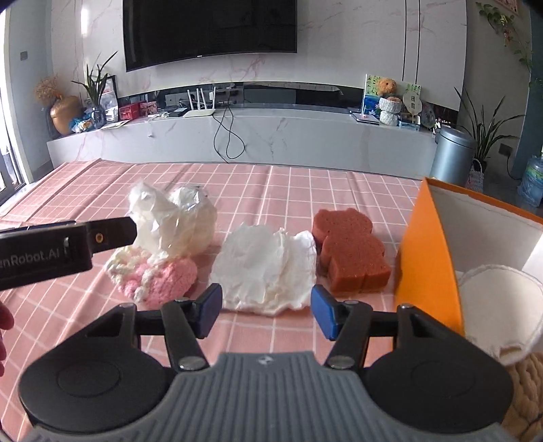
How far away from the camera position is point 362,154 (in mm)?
1383

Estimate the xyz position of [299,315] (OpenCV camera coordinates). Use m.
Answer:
(0.031, 0.084, 0.239)

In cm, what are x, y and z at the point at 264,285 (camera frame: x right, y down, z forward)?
(-0.4, 5.4, 24.2)

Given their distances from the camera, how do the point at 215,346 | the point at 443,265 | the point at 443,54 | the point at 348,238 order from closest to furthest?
the point at 443,265, the point at 215,346, the point at 348,238, the point at 443,54

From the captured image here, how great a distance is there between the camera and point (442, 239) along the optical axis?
15.0 cm

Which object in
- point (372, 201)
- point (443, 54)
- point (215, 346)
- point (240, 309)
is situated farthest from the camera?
point (443, 54)

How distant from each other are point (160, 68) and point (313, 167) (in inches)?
51.11

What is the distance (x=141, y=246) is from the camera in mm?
230

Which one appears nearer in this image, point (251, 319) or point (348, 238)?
point (251, 319)

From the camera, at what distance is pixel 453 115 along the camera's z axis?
1293 mm

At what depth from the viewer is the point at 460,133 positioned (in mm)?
1059

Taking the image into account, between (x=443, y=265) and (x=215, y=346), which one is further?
(x=215, y=346)

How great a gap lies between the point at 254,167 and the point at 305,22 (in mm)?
1311

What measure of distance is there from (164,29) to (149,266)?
1.709 meters

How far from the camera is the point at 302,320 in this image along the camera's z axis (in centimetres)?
23.4

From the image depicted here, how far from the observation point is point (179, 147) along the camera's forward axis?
5.006ft

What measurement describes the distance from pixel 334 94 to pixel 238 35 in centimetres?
70.6

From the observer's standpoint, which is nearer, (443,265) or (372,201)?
(443,265)

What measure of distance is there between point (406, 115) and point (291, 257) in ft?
4.962

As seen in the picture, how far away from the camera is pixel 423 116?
1.296 metres

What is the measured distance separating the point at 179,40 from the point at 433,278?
5.816 feet

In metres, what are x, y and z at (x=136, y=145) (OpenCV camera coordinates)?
(-0.916, -0.583, 1.551)

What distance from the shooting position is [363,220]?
30.3cm
